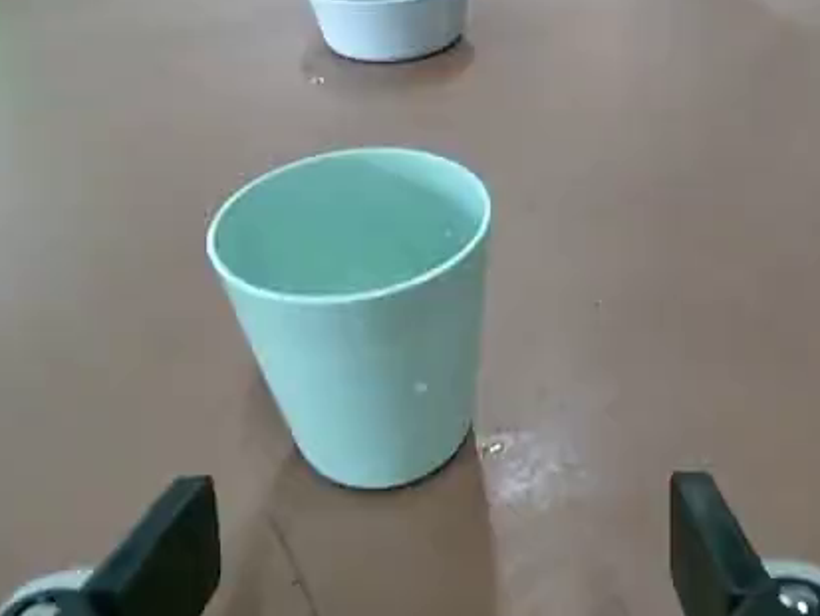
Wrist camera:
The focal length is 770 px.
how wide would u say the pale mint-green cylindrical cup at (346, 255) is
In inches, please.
2.6 inches.
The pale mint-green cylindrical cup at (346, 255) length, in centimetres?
10.0 centimetres.
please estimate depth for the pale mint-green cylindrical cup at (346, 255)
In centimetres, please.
25.6 centimetres.
